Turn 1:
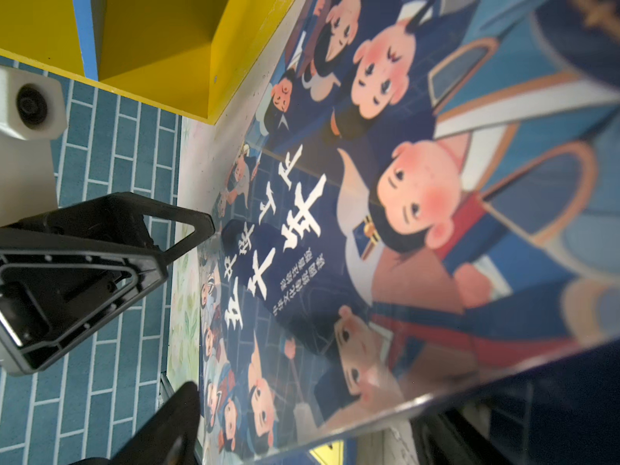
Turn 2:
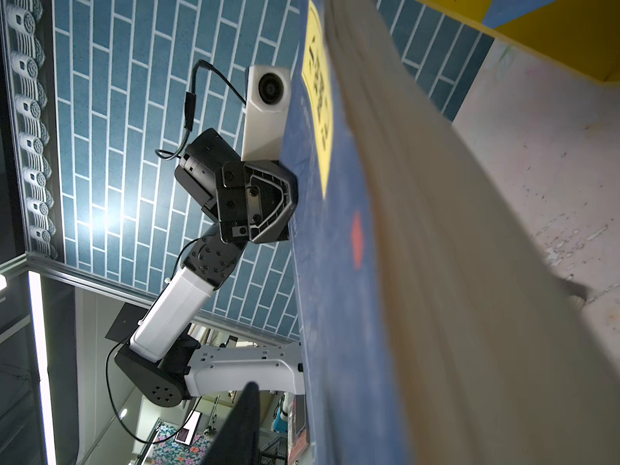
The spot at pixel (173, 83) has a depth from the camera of 56.5 cm.
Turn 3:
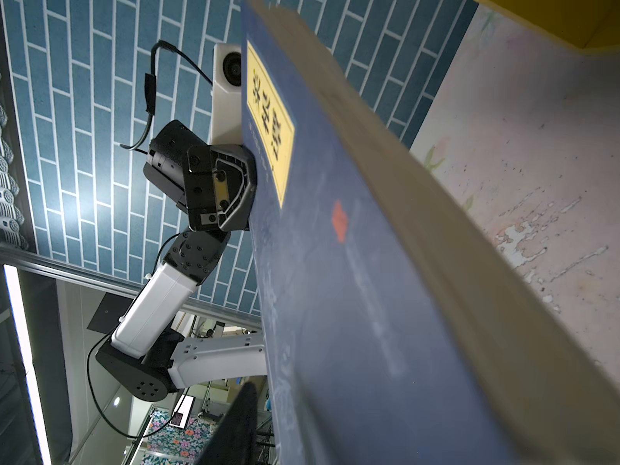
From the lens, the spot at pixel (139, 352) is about 35.5 cm away.
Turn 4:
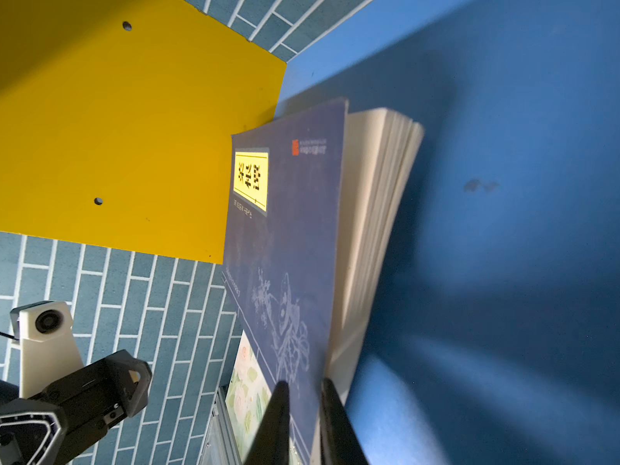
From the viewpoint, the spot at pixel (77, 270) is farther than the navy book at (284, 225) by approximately 34.9 cm.
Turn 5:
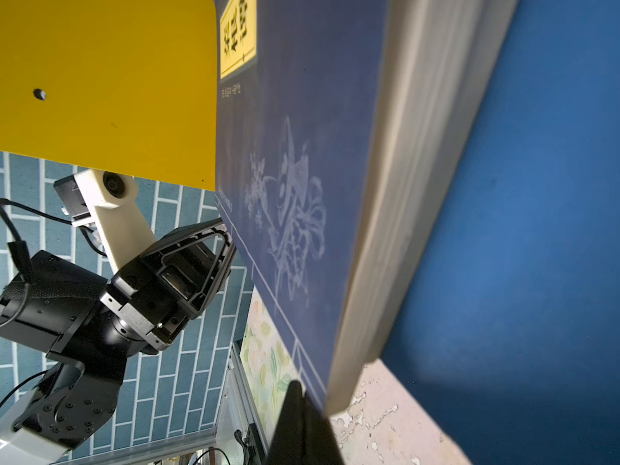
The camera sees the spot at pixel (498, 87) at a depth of 5.0 cm.
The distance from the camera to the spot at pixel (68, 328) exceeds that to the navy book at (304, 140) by 13.8 cm.
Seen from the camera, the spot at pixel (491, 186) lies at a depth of 5.1 cm.
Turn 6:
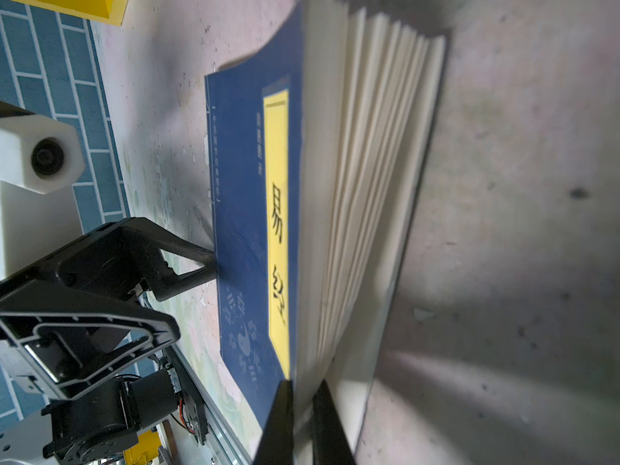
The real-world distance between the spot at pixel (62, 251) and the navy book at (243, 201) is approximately 12.2 cm.
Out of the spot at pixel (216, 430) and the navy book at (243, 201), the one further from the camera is the spot at pixel (216, 430).
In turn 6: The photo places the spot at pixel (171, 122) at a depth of 23.1 cm.
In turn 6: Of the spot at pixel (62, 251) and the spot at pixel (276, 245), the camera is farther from the spot at pixel (62, 251).
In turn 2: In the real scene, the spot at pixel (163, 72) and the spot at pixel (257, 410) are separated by 66.9 cm, point to point.
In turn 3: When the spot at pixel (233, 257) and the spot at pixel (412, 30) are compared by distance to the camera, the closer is the spot at pixel (412, 30).
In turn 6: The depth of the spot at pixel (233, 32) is 13.3 cm.
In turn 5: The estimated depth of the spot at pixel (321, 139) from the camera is 6.3 cm.
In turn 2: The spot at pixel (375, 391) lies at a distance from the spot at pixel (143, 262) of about 81.7 cm.
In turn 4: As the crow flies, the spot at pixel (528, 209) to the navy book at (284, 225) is 8.8 cm.
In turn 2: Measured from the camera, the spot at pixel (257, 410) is 8.5 cm away.
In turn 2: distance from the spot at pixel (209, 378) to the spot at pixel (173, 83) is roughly 55.5 cm
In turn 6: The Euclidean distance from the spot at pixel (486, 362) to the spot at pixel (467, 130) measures 5.5 cm.
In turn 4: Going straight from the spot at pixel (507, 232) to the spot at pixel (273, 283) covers 9.9 cm.
